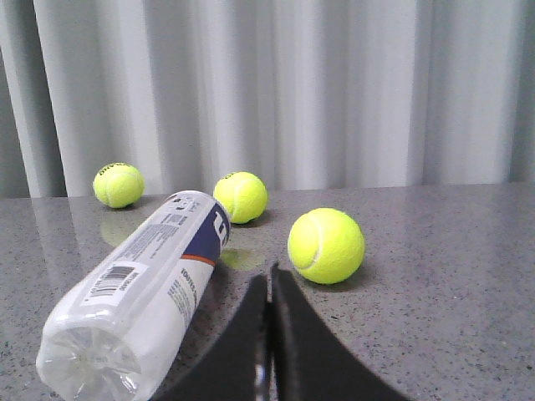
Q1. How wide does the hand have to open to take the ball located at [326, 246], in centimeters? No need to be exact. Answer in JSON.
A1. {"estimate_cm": 7}

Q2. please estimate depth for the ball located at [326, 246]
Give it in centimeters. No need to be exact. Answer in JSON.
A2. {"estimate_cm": 33}

